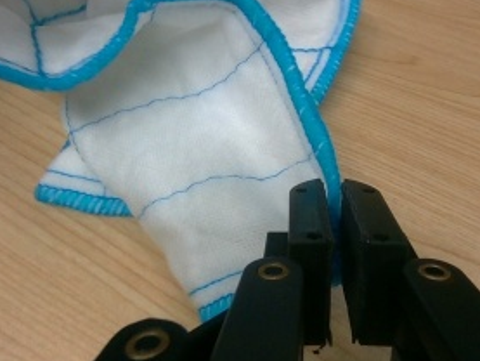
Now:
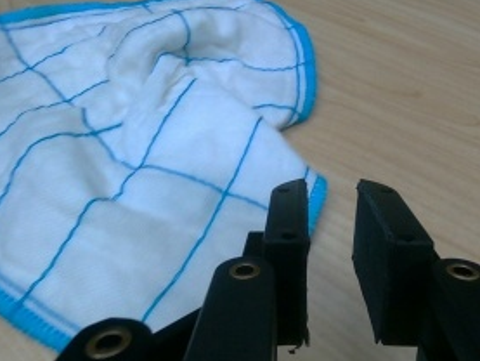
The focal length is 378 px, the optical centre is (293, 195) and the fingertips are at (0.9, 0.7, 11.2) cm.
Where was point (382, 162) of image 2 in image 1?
[375, 153]
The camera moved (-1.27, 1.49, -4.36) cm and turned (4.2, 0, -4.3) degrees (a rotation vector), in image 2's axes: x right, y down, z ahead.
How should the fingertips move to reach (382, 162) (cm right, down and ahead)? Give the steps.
In image 1: (375, 153)
Lens distortion: small
With the camera's turn undone = (375, 153) rotated by (-4.2, 0, 4.3) degrees = (376, 187)
Shift in y = 187 - 162 = 25 px
Pixels from centre = 187 - 195 = -8 px
Depth = (focal length · move down - pixels from centre · move ahead) / shift = (378 · 1.49 - (-8) · (-4.36)) / 25 = (563.22 - 34.88) / 25 = 528.34 / 25 = 21.1 cm
Right of the camera = (x - centre x) · depth / focal length = (382 - 293) · 21.1 / 378 = 5.0 cm
Down from the camera = (y - centre y) · depth / focal length = (162 - 195) · 21.1 / 378 = -1.8 cm
Offset = (right, down, depth) - fingertips = (5.0, -1.8, 21.1) - (0.9, 0.7, 11.2) = (4.1, -2.5, 9.9) cm
If I closed now, would that point be between the fingertips? no
